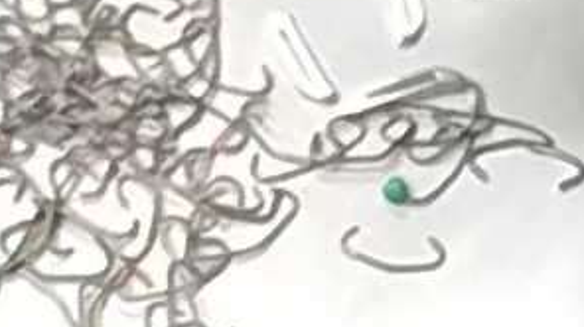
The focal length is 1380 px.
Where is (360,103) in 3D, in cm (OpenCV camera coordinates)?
(2.3, -2.0, 46.4)

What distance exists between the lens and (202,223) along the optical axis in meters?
0.436

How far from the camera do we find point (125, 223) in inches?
17.14

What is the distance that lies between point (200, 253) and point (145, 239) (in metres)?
0.018

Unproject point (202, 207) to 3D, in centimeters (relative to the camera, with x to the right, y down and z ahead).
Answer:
(-2.8, 1.4, 43.9)

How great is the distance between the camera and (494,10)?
19.12 inches

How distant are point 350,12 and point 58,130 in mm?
111

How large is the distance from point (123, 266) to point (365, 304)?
0.076 meters

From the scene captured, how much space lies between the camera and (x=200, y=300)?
0.422m

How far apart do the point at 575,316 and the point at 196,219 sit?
0.397 feet

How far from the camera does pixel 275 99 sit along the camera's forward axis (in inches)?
18.25

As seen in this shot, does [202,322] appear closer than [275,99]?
Yes

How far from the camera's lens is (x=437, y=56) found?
1.562 feet

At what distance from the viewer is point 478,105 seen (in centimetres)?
46.4

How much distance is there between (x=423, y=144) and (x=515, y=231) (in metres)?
0.044

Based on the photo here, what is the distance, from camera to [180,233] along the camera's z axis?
43.4 centimetres

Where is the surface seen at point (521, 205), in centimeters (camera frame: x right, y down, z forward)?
(7.4, 1.4, 44.2)

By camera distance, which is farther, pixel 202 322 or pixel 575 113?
pixel 575 113

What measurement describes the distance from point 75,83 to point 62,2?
0.037 metres

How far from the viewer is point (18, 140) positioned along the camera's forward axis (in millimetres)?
451
